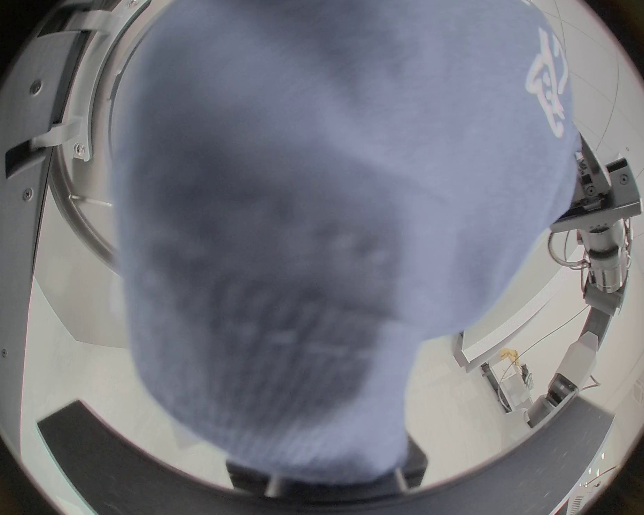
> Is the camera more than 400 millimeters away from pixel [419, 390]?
Yes.
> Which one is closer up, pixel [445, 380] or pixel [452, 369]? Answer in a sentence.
When pixel [445, 380] and pixel [452, 369] are compared by distance to the camera, the closer is pixel [445, 380].
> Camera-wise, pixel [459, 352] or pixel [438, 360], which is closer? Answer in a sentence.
Of pixel [438, 360] and pixel [459, 352], the one nearer the lens is pixel [438, 360].
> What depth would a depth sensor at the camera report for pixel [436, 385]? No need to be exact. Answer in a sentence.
The camera sees pixel [436, 385] at a depth of 856 millimeters.
